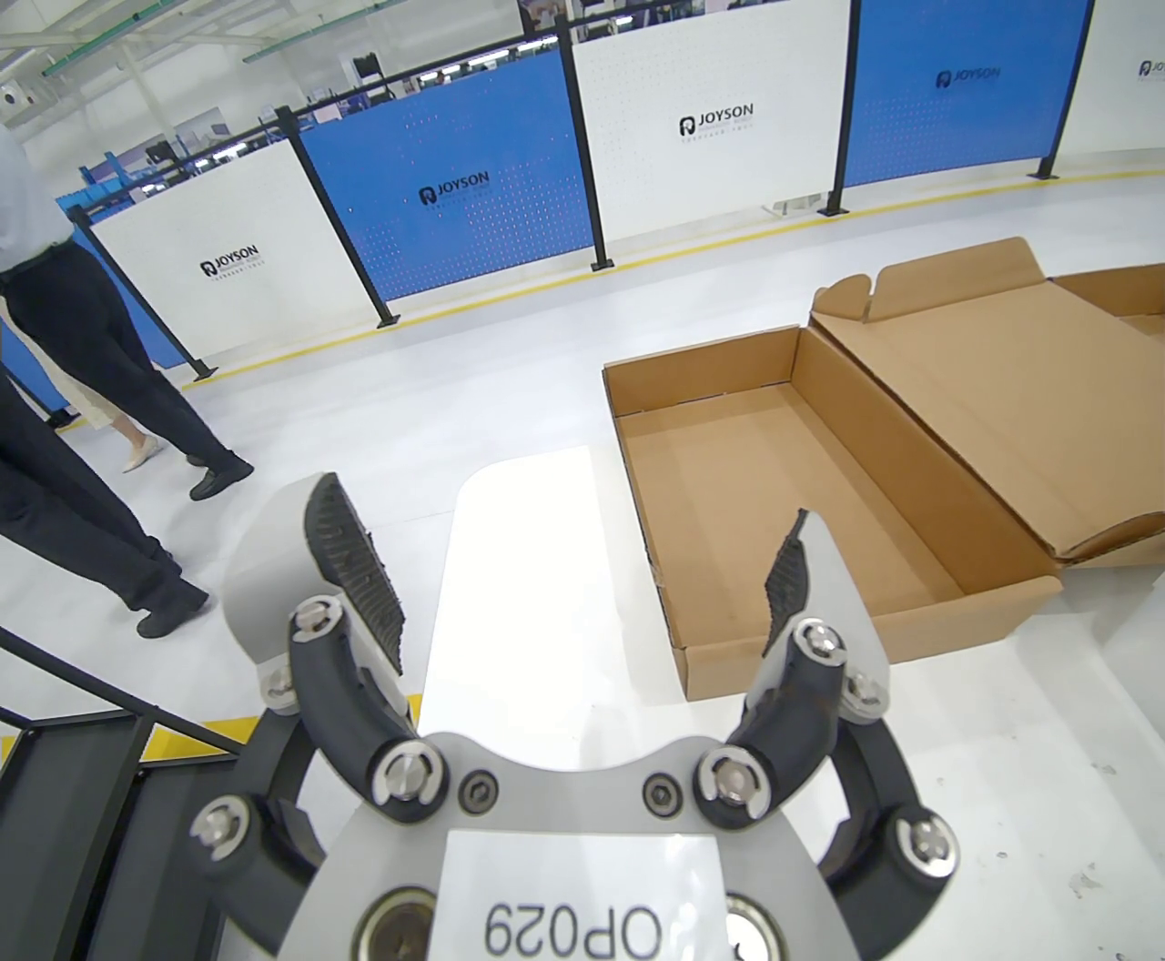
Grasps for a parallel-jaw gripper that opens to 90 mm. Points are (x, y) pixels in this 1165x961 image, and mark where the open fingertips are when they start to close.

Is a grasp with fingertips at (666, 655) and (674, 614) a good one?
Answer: No

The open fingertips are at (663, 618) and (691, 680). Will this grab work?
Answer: No

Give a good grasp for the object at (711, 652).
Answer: [[641, 612], [680, 592]]

